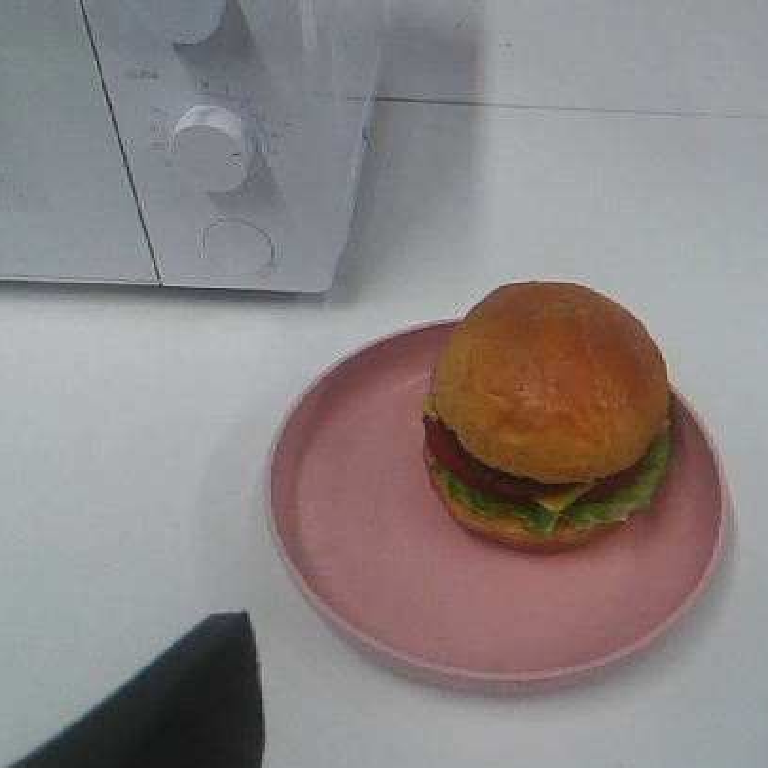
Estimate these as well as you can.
(1) If the image were rotated 90 degrees counterclockwise, would the round button seen at (237, 245) be above or below the burger?
Solution: below
(2) Project the centers of the burger and the round button seen at (237, 245) onto the image's horizontal axis. Which end of the resulting interval, right or left, comes from the burger?
Solution: right
(3) Which would less easily pass through a narrow gap, the round button seen at (237, 245) or the burger?
Solution: the burger
(4) If the picture were flipped upside down, would the burger be below the round button seen at (237, 245)?
Solution: no
(5) If the length of the round button seen at (237, 245) is found by multiplying the length of the burger by some factor, would a factor bigger than 1 be wrong?
Solution: yes
